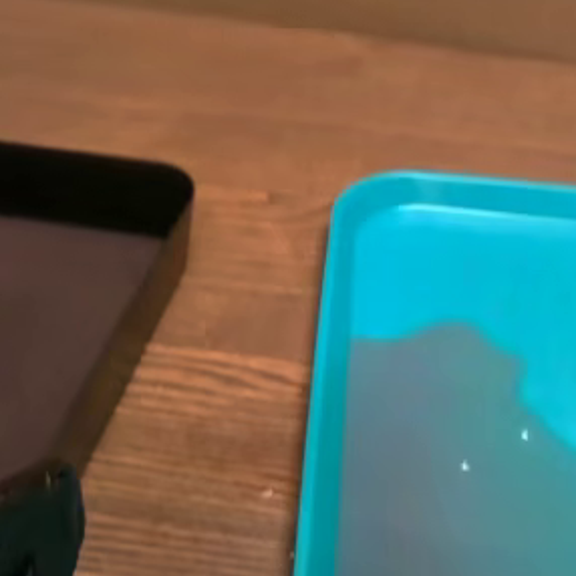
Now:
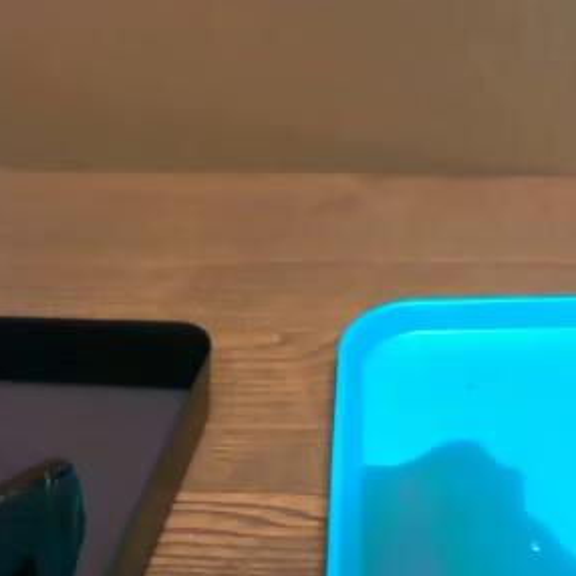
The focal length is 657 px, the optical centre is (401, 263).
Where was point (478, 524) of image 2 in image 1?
[468, 407]
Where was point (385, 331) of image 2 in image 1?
[382, 201]
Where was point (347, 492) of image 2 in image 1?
[332, 362]
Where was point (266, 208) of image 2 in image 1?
[260, 60]
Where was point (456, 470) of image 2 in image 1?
[448, 350]
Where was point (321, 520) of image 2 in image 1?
[301, 387]
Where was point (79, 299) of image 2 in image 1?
[48, 132]
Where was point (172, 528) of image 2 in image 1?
[140, 379]
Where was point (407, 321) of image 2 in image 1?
[407, 193]
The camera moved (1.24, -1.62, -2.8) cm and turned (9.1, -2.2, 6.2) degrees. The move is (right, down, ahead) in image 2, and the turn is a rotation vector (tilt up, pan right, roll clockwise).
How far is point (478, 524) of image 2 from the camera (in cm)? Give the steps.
In image 1: (468, 407)
Lens distortion: small
With the camera's turn undone = (468, 407) rotated by (-9.1, 2.2, -6.2) degrees = (519, 512)
Shift in x = 519 - 478 = 41 px
Pixels from centre = 519 - 401 = 118 px
Depth = (focal length * move right - pixels from centre * move ahead) / shift = (657 * 1.24 - 118 * (-2.8)) / 41 = (814.68 - (-330.4)) / 41 = 1145.08 / 41 = 27.9 cm
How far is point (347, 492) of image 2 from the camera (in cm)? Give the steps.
In image 1: (332, 362)
Lens distortion: small
With the camera's turn undone = (332, 362) rotated by (-9.1, 2.2, -6.2) degrees = (373, 477)
Shift in x = 373 - 347 = 26 px
Pixels from centre = 373 - 401 = -28 px
Depth = (focal length * move right - pixels from centre * move ahead) / shift = (657 * 1.24 - (-28) * (-2.8)) / 26 = (814.68 - 78.4) / 26 = 736.28 / 26 = 28.3 cm
